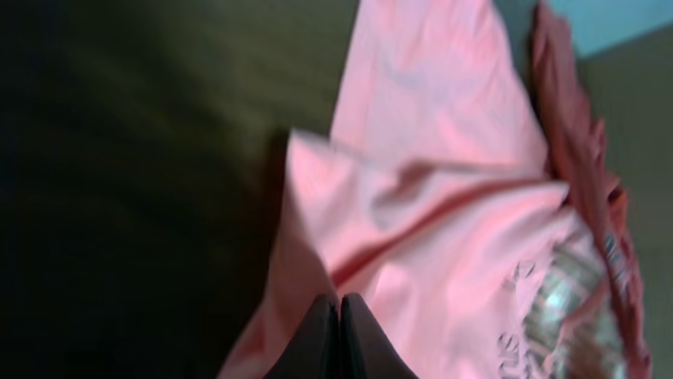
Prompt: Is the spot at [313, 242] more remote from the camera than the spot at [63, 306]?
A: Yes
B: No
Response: A

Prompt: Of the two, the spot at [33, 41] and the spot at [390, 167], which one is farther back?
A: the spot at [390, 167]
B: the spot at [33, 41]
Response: A

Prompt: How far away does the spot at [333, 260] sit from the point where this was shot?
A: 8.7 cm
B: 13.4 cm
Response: B

